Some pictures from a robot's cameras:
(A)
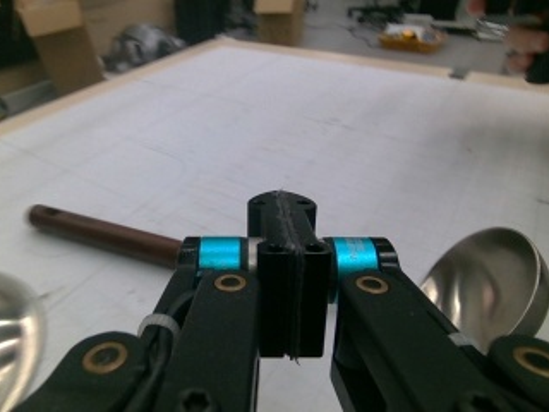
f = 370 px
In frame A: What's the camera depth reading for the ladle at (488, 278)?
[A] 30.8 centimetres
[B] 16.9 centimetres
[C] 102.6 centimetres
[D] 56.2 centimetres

[B]

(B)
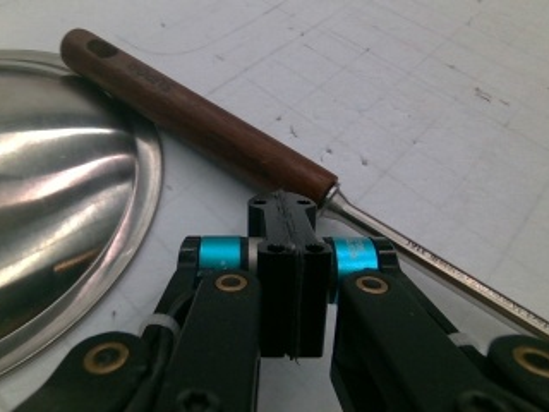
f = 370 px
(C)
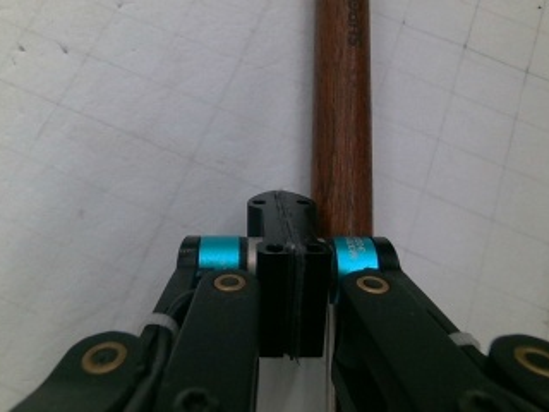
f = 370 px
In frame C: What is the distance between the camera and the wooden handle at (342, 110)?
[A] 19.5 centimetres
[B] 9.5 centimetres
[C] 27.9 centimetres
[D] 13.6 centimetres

[B]

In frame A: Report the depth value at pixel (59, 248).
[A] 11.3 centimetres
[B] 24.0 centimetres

[B]

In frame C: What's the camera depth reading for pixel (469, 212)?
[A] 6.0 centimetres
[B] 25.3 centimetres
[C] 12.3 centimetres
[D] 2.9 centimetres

[C]

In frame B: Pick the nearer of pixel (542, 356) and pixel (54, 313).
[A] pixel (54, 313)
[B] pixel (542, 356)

[B]

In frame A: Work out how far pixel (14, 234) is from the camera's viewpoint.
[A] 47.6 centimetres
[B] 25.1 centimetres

[B]

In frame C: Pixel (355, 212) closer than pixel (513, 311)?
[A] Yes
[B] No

[A]

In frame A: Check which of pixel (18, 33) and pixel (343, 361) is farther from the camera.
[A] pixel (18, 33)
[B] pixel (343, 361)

[A]

